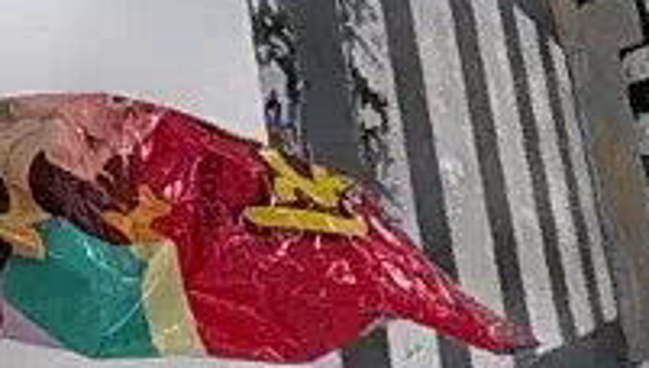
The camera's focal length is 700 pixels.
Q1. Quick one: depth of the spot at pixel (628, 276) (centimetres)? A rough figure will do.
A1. 623

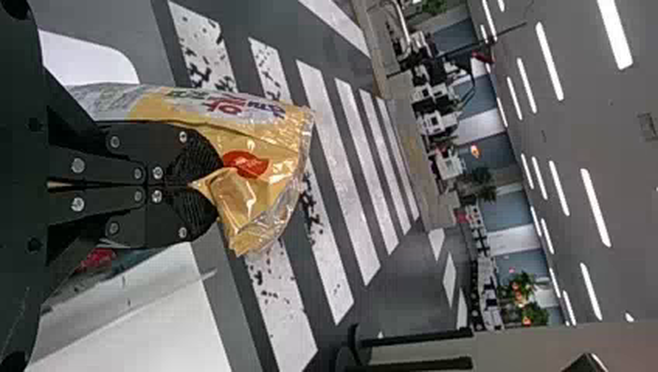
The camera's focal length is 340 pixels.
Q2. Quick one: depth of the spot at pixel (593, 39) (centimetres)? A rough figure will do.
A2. 360

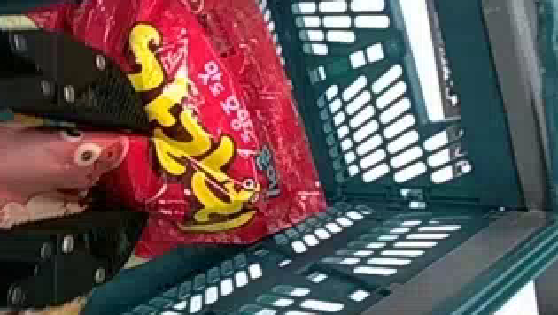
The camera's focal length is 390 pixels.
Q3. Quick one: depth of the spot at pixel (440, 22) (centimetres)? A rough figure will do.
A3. 18

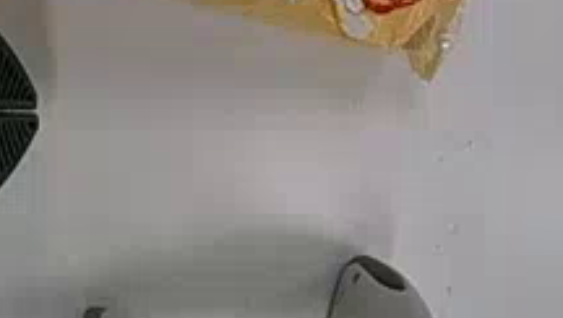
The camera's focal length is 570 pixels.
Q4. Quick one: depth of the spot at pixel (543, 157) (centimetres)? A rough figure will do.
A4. 39

